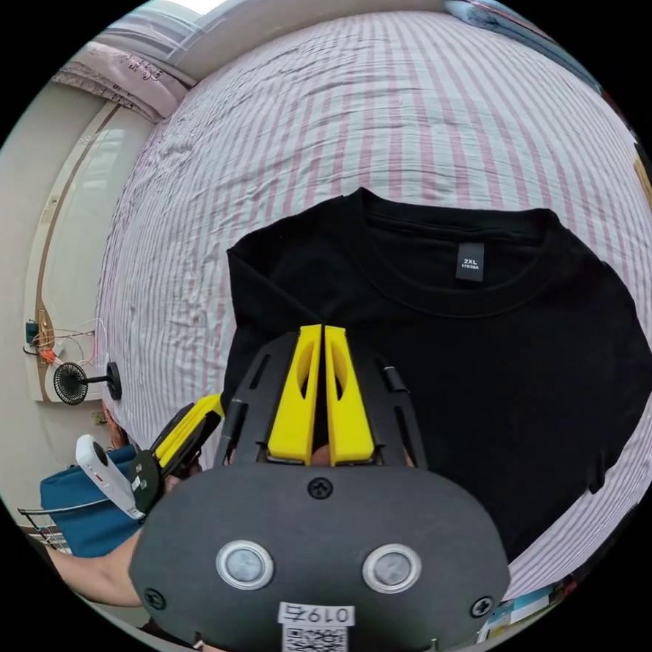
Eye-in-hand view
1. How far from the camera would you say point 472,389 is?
15.9 centimetres from the camera.
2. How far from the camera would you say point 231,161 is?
31.7 centimetres from the camera.
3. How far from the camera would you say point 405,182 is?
18.7 centimetres from the camera.
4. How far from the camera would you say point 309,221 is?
22.1 centimetres from the camera.
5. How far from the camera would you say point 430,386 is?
17.5 centimetres from the camera.
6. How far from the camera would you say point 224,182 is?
32.1 centimetres from the camera.
